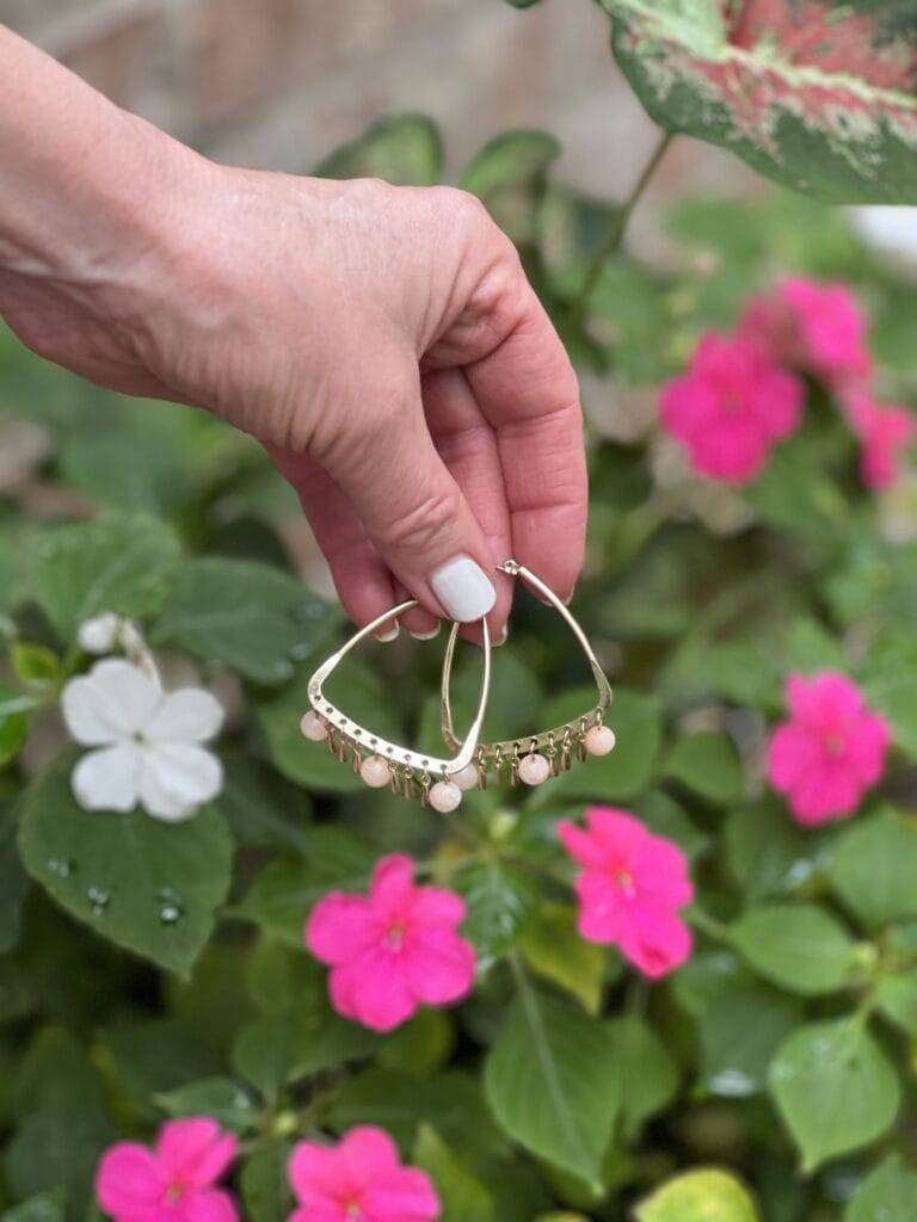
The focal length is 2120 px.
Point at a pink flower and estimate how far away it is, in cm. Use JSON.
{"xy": [392, 948], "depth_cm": 55.7}
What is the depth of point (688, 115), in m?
0.555
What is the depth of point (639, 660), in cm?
80.1
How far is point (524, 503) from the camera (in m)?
0.529
